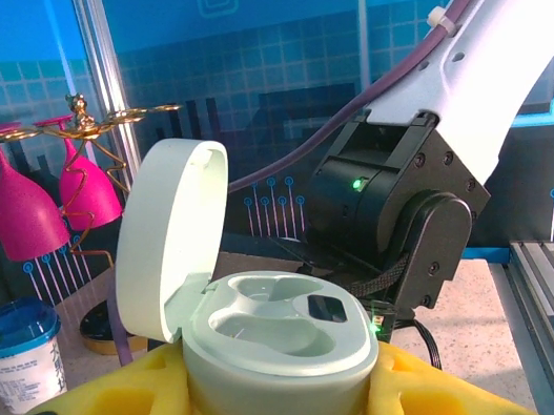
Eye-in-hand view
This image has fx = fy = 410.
(1) What depth would a depth sensor at the camera report for point (447, 167) in cm? No need to be exact. Number only.
Solution: 19
(2) Estimate depth: point (392, 0). Use cm. No need to be exact. Number only.
Solution: 64
(3) In this image, which is closer: point (145, 101) or point (180, 357)?
Solution: point (180, 357)
